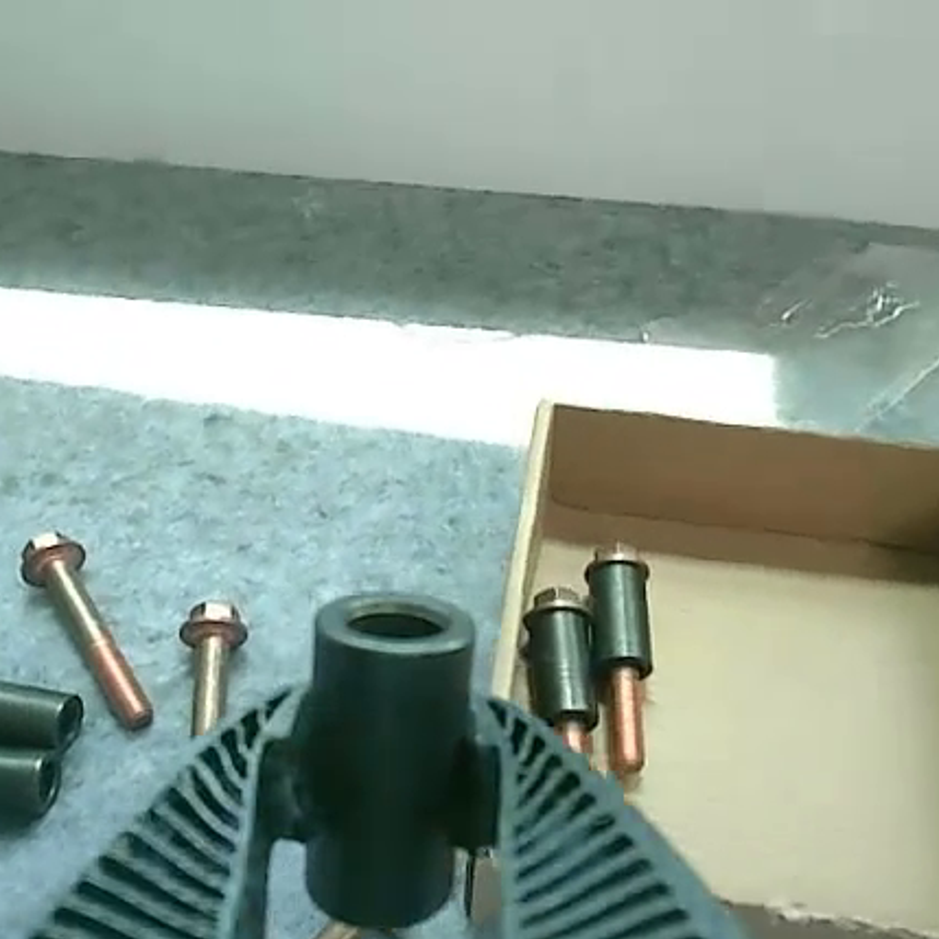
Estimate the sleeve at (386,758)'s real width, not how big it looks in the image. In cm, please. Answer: The sleeve at (386,758): about 2.1 cm.
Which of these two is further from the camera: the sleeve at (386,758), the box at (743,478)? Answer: It's the box.
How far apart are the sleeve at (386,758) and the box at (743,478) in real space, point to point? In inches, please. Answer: ~9.5 in
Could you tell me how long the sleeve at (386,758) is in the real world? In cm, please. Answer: Roughly 4.0 cm.
